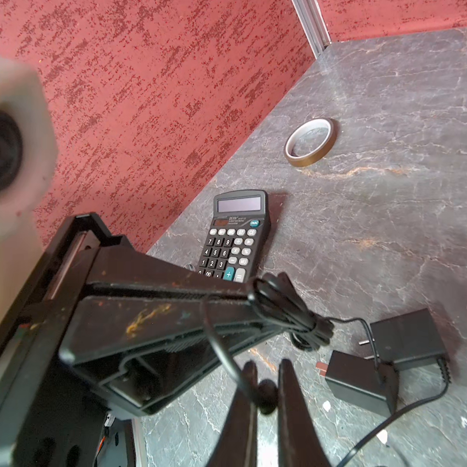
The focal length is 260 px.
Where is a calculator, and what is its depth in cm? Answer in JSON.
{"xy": [240, 224], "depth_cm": 41.0}
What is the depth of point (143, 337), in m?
0.092
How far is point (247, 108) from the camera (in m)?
0.647
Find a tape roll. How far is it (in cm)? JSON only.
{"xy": [300, 161], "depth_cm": 43.0}
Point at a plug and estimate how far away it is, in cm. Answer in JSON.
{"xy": [349, 373], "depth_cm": 22.0}
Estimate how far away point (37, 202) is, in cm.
7.3
